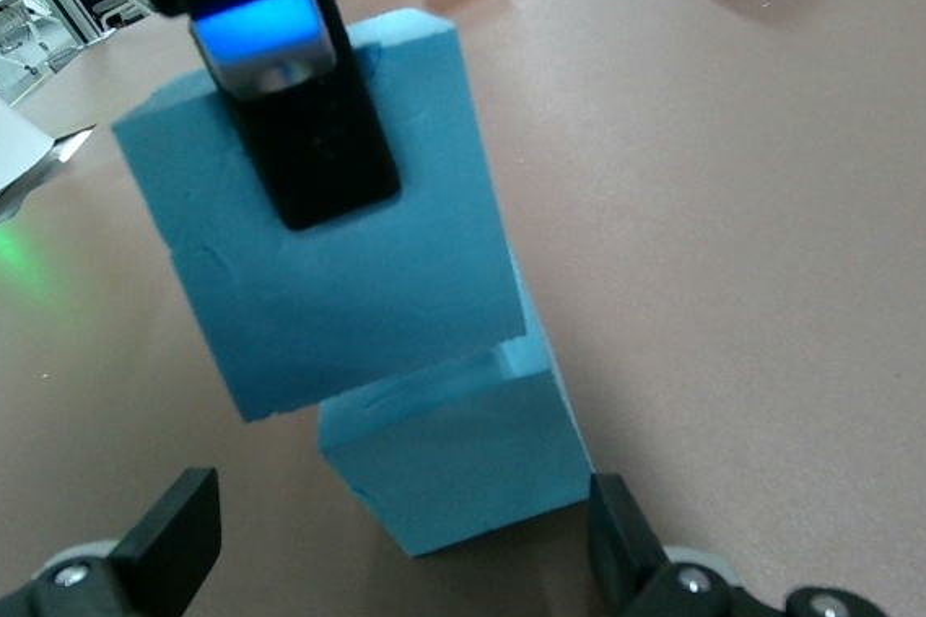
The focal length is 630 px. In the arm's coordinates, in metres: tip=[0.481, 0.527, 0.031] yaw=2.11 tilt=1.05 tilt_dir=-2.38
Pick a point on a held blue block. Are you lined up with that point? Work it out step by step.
Held blue block: at (353, 297)
Spot straight below the gripper: (410, 485)
Error right in the image ≈ 0.013 m (measured parallel to the ground, though from here the point appears left of the landing spot)
Error up in the image ≈ 0.006 m
Image right, in the arm's axes = (cos(yaw), sin(yaw)) = (cos(2.11), sin(2.11)) = (-0.513, 0.858)
Image up, in the arm's axes = (-sin(yaw), cos(yaw)) = (-0.858, -0.513)
Move = error right × image right + error up × image up = 0.013 × (-0.513, 0.858) + 0.006 × (-0.858, -0.513) = (-0.012, 0.008) m
New position = tip + move = (0.481, 0.527) + (-0.012, 0.008) = (0.469, 0.535) m
Length of the move = √((-0.012)² + 0.008²) = 0.014 m
Lined up (within 0.02 m)? 0.014 < 0.02, so yes
